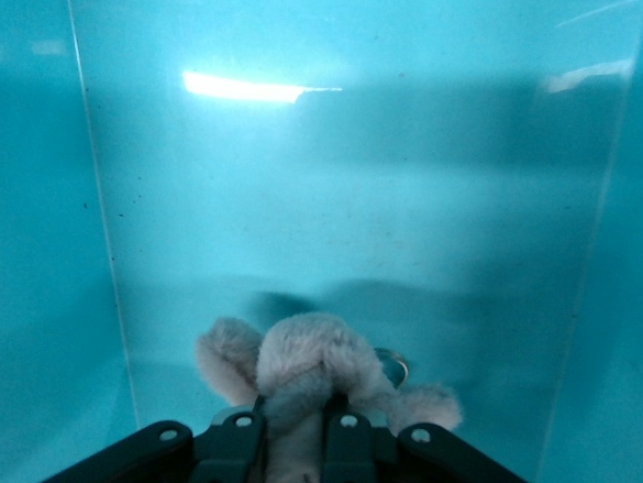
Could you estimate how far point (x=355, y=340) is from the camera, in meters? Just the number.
0.150

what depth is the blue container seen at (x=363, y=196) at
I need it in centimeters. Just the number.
18.4

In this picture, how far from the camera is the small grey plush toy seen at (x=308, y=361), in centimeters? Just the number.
14.6

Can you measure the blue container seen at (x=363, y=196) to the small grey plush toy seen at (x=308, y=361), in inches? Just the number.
3.0

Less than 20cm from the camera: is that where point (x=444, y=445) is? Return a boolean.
true

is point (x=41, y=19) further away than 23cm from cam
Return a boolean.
false

